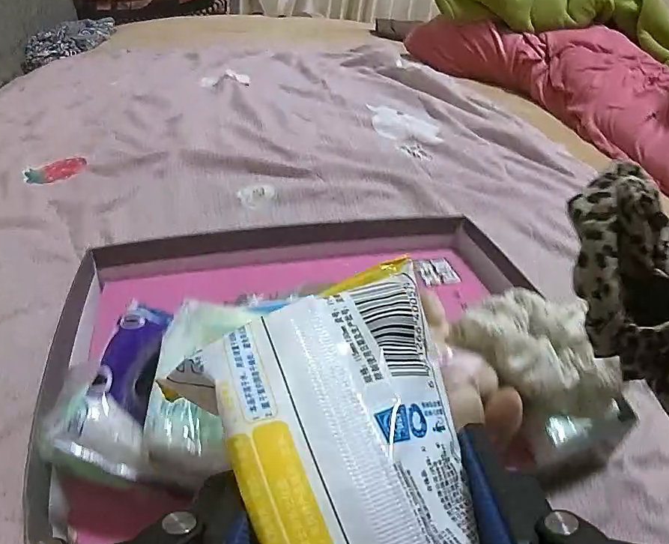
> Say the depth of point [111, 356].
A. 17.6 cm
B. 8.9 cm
A.
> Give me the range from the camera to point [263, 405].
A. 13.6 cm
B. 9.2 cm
B.
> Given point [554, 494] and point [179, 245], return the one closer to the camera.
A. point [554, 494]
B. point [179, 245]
A.
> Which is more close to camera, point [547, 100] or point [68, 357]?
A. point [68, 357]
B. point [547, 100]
A.
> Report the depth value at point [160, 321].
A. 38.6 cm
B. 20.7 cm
B.
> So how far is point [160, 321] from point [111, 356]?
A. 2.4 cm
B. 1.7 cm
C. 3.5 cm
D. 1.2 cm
C.
